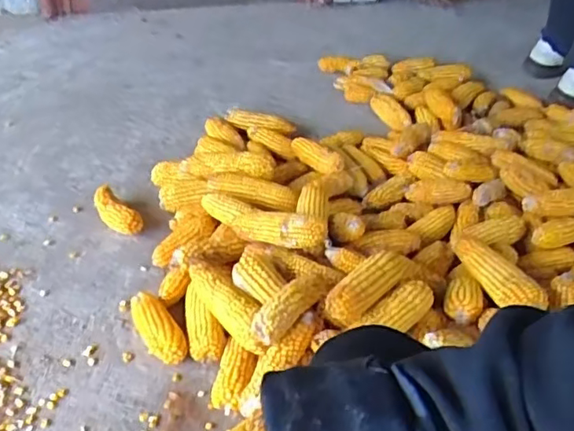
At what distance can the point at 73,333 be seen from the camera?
842mm

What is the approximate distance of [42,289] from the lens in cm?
89.5

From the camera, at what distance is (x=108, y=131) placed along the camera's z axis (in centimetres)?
123.2

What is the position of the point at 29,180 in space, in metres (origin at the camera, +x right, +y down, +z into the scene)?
(-0.498, -0.068, 1.094)

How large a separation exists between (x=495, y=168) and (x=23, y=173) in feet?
3.08

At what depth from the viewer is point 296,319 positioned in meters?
0.76

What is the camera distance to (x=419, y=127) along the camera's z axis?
1.27 meters

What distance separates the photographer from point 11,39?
1446 mm

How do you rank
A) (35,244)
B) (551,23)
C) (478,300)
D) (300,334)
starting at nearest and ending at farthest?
(300,334) < (478,300) < (35,244) < (551,23)

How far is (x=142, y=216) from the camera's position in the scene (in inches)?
40.46

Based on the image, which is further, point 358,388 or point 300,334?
point 300,334

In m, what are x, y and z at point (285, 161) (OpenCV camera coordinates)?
(-0.003, -0.111, 1.189)

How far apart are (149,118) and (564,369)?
114.9 cm

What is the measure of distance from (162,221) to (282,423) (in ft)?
2.56

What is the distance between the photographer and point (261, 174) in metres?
1.07

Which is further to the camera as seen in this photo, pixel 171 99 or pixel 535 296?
pixel 171 99

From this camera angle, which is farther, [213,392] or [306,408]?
[213,392]

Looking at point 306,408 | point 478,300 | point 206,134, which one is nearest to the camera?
point 306,408

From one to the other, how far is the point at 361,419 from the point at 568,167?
1086mm

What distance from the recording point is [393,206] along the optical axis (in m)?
1.13

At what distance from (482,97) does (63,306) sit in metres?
1.17

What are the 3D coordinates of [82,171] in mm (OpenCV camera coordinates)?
(-409, -89, 1135)

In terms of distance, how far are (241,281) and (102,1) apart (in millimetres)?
1169
